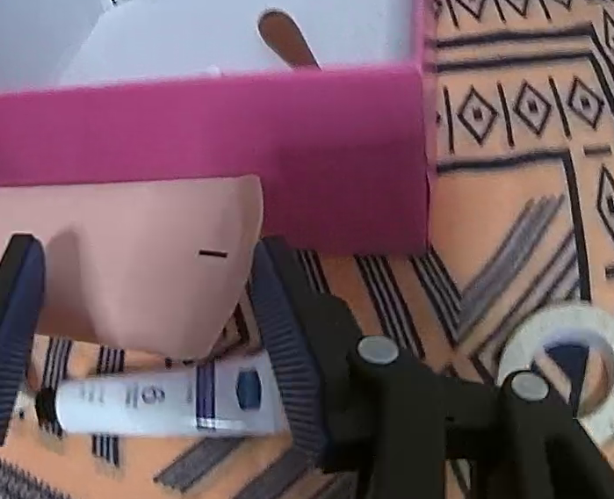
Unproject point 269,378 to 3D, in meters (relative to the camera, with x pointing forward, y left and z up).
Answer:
(0.211, 0.013, -0.051)

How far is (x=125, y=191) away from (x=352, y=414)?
8.6 centimetres

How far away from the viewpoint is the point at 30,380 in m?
0.233

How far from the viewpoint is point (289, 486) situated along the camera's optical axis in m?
0.190

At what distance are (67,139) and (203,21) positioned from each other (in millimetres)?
208

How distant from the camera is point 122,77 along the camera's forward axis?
36.1cm

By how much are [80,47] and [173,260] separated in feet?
1.177

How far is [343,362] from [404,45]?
27.5cm

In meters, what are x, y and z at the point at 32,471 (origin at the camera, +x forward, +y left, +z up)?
(0.204, 0.109, -0.105)

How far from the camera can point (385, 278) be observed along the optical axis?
0.773 ft

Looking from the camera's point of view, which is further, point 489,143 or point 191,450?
point 489,143

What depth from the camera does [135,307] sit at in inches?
4.59

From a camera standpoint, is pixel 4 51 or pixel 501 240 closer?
pixel 501 240

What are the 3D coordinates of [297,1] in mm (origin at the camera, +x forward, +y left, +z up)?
(364, 1, 177)

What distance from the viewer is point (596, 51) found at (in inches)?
10.92

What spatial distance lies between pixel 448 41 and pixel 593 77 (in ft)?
0.314

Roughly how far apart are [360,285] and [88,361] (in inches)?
5.03

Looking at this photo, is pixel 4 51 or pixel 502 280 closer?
pixel 502 280

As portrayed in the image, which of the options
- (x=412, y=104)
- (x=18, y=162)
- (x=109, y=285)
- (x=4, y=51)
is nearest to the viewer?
(x=109, y=285)

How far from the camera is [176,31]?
379 mm

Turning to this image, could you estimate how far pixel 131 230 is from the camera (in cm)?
12.2

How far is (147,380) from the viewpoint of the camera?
0.681ft

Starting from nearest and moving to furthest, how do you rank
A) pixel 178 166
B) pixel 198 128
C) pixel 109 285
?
pixel 109 285 → pixel 198 128 → pixel 178 166
